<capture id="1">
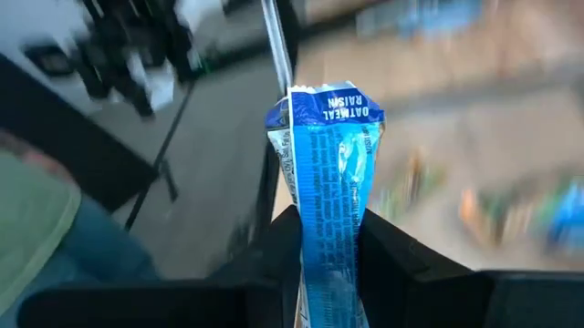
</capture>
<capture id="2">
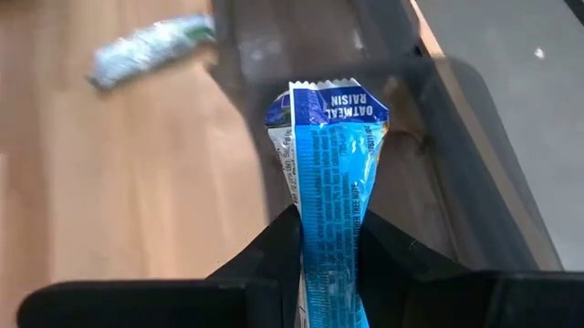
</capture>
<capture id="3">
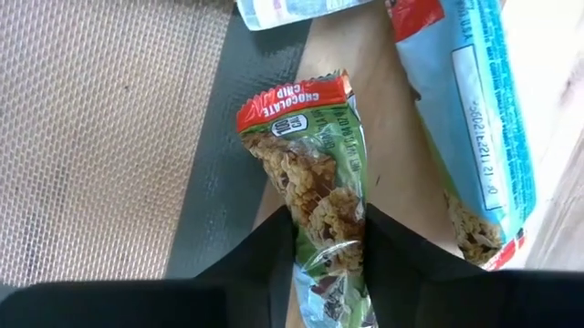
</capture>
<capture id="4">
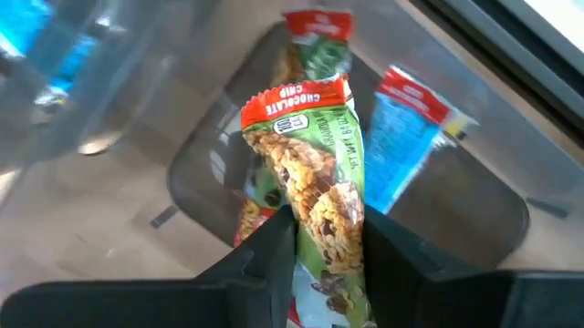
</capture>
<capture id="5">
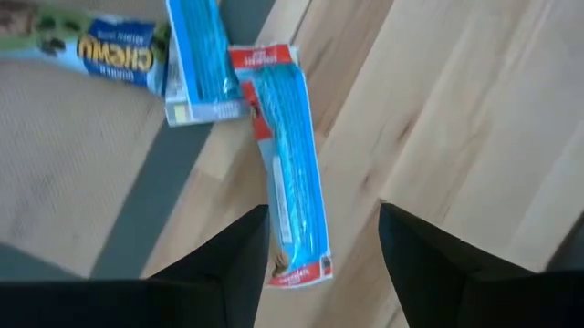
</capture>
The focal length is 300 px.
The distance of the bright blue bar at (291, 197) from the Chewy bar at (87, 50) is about 12.6 centimetres.
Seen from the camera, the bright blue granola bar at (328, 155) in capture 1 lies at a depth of 8.9 centimetres.
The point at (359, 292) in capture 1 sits 9.0 centimetres from the camera.
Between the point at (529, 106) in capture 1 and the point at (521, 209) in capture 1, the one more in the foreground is the point at (521, 209) in capture 1.
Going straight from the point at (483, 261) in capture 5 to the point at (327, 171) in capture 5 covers 11.9 centimetres.
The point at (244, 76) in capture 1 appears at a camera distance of 62.6 centimetres.
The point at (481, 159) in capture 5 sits 18.3 centimetres from the camera.
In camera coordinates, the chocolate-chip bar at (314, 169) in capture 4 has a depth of 9.2 centimetres.
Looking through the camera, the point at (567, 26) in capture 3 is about 9.6 centimetres away.
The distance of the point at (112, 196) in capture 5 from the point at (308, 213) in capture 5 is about 11.6 centimetres.
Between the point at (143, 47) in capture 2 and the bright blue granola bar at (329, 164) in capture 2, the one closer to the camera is the bright blue granola bar at (329, 164) in capture 2.
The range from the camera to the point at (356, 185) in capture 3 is 8.6 centimetres.
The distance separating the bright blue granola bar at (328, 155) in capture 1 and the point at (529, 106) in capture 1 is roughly 33.2 centimetres.
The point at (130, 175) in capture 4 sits 16.2 centimetres from the camera.
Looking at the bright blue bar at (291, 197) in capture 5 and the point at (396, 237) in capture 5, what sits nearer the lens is the point at (396, 237) in capture 5.
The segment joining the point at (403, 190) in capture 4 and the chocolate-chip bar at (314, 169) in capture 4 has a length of 8.4 centimetres.
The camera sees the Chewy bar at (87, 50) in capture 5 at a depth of 14.6 centimetres.
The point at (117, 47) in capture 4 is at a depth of 14.5 centimetres.
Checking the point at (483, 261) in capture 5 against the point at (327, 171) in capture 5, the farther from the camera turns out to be the point at (327, 171) in capture 5.
